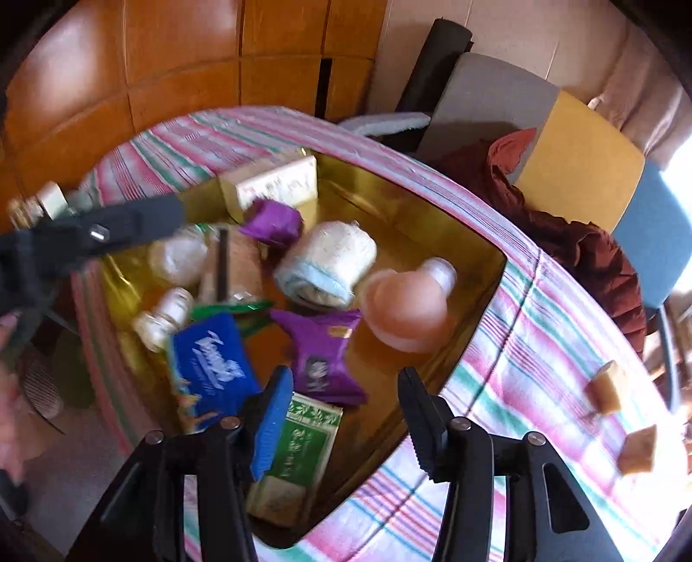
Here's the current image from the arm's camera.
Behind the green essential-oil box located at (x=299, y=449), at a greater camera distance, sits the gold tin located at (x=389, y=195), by 15 cm.
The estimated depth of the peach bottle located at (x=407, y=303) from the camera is 18 cm.
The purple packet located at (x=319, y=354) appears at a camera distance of 15 cm.
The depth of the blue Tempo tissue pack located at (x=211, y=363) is 14 cm.
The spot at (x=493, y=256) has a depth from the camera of 22 cm.
